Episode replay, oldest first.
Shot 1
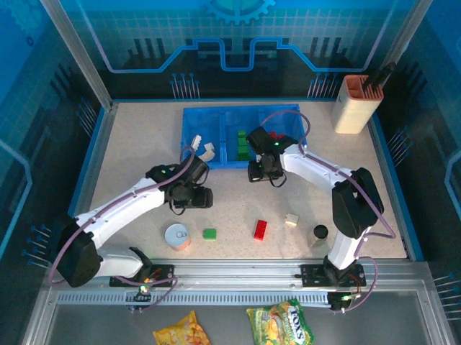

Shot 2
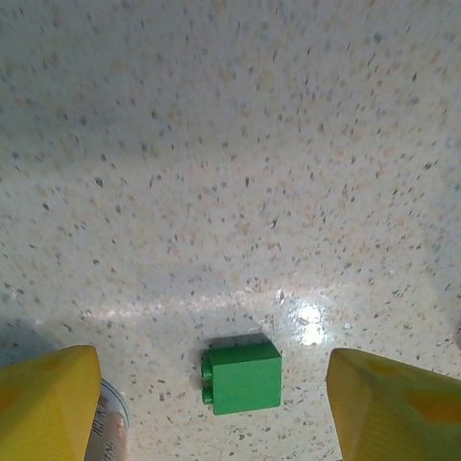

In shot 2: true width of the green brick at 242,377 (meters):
0.045
